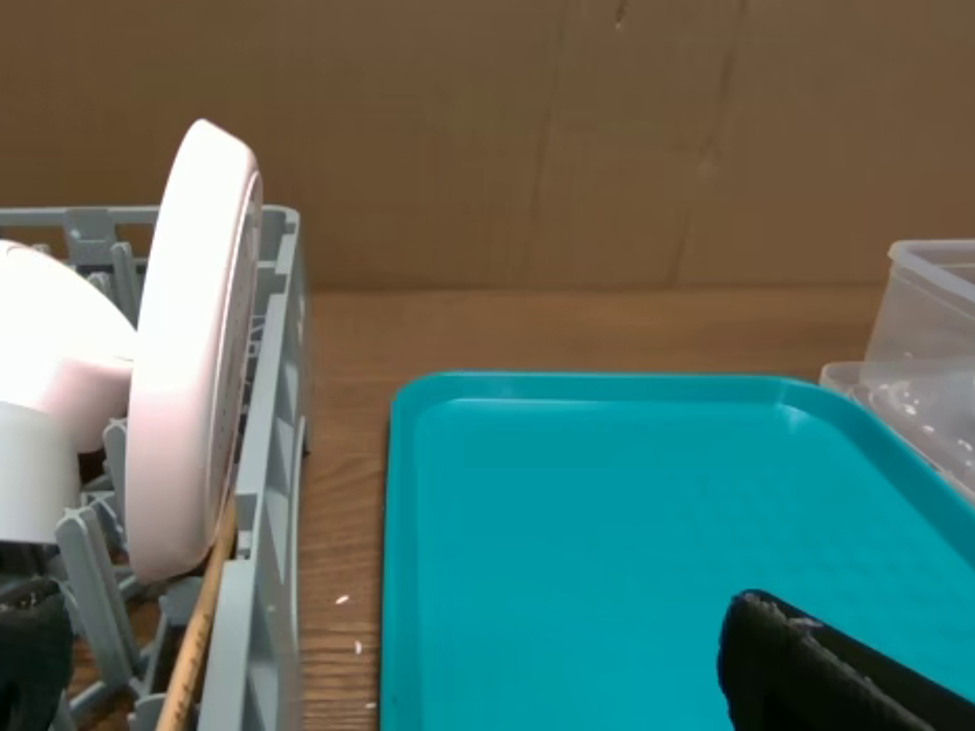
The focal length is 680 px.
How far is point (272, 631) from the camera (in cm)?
21.6
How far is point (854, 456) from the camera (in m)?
0.408
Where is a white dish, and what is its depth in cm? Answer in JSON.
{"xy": [195, 316], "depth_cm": 19.0}
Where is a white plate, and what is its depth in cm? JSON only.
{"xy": [24, 337], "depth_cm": 29.6}
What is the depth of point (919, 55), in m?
0.544
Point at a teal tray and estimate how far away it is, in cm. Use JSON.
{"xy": [608, 500], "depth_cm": 36.9}
